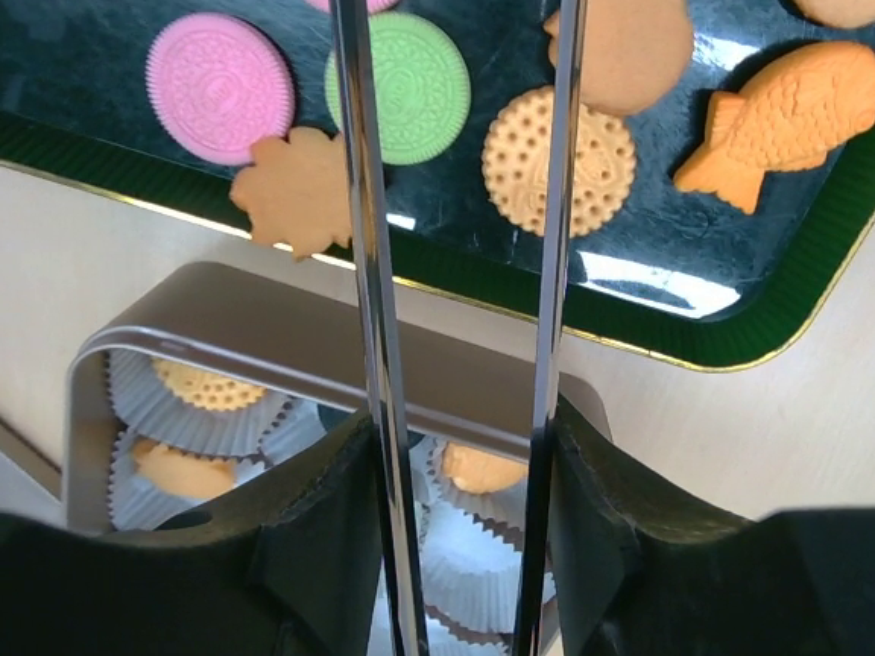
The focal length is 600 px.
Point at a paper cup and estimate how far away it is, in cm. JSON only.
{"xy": [143, 401], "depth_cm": 22.7}
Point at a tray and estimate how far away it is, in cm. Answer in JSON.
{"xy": [693, 283], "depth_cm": 22.1}
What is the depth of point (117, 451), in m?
0.229
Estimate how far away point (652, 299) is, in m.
0.225
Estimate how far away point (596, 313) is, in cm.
21.4
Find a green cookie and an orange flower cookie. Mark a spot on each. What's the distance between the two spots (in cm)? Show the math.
Green cookie: pixel (423, 93), depth ≈ 18.6 cm
Orange flower cookie: pixel (814, 97), depth ≈ 17.7 cm
Difference in the image plane ≈ 11.8 cm
Depth difference = 18.6 − 17.7 = 0.9 cm
Distance = √(difference in the image plane² + depth difference²) = √(11.8² + 0.9²) = 11.8 cm
